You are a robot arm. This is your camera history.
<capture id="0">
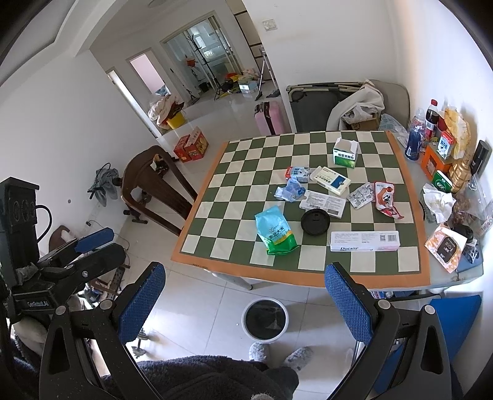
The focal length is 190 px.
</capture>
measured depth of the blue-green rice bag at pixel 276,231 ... 57 centimeters
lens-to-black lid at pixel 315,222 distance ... 56 centimeters
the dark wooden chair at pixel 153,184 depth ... 103 centimeters
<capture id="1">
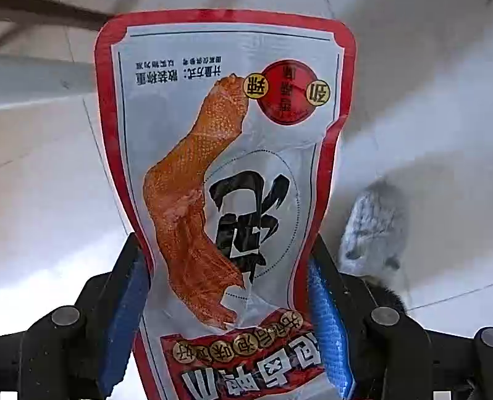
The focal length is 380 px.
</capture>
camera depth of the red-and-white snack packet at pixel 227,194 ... 10 centimeters
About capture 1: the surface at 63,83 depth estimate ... 49 centimeters
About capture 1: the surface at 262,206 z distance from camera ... 10 centimeters
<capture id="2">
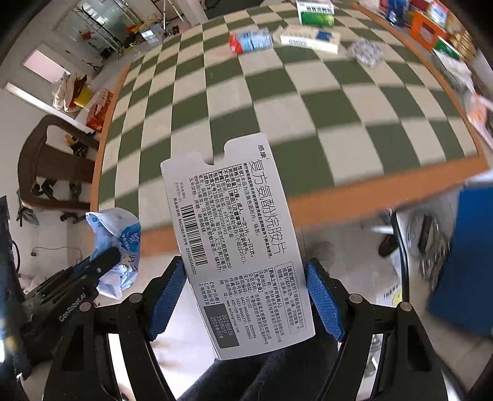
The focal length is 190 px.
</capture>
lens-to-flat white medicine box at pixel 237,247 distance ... 10 centimeters
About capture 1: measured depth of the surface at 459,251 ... 69 centimeters
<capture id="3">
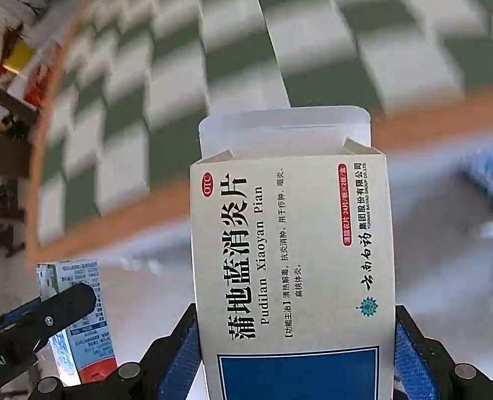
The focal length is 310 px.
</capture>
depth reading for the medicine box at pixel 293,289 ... 10 centimeters
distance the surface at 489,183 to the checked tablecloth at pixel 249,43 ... 78 centimeters
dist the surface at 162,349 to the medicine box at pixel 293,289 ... 5 centimeters
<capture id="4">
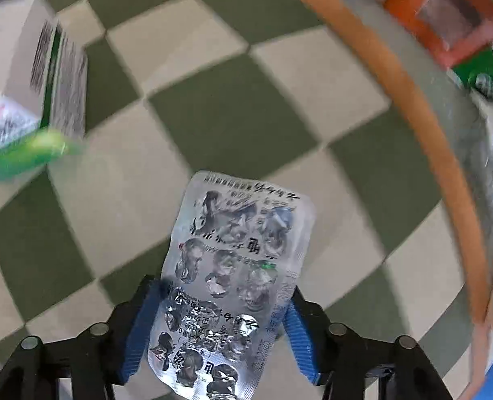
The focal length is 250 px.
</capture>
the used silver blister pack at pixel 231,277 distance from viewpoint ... 10 centimeters
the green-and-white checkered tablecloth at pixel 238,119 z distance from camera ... 13 centimeters
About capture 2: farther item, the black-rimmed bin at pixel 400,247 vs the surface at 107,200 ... The black-rimmed bin at pixel 400,247
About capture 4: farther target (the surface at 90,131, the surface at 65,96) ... The surface at 90,131
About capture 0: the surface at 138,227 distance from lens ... 214 centimeters
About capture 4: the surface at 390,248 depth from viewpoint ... 13 centimeters
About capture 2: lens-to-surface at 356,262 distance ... 82 centimeters
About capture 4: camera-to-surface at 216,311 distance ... 10 centimeters
